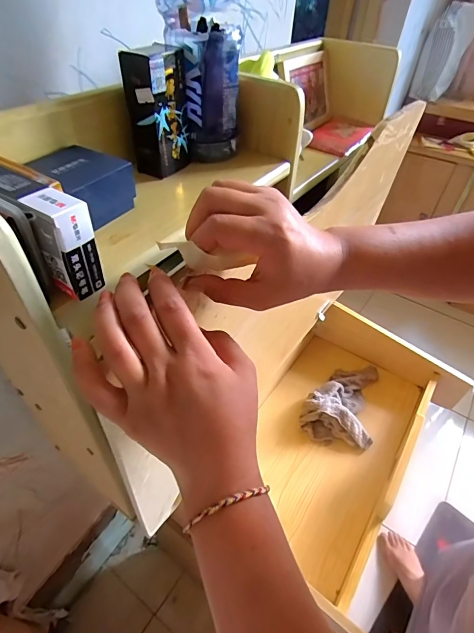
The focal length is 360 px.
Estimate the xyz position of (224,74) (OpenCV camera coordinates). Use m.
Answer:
(-0.013, -0.267, 0.399)

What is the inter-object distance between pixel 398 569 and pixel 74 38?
56.55 inches

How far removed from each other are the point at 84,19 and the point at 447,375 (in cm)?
93.8

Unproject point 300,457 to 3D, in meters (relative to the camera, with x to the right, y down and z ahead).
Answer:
(0.138, 0.305, 0.785)

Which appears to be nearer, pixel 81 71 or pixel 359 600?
pixel 81 71

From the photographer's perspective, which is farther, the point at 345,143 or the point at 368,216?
the point at 368,216

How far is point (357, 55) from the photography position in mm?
692

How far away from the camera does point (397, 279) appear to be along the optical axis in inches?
12.28

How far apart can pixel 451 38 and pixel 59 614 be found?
105.34 inches

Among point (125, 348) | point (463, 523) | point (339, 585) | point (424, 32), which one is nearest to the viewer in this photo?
point (125, 348)

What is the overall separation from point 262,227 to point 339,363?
839 millimetres

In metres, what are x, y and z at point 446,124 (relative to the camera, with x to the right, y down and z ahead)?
(1.081, -0.987, 1.862)

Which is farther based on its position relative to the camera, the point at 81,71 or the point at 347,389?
the point at 347,389

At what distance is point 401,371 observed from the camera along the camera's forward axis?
0.95m

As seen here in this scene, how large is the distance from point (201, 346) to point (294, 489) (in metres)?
0.62

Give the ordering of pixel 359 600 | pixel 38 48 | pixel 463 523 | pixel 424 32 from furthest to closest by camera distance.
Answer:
pixel 424 32 > pixel 463 523 > pixel 359 600 > pixel 38 48

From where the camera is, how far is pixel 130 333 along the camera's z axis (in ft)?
0.71

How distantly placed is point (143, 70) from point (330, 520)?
774mm

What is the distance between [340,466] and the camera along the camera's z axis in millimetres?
776

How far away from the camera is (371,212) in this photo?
781 mm

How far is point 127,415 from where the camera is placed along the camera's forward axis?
22.3 cm

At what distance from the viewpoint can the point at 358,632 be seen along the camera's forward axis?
516 mm

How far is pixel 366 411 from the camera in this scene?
86.2 cm
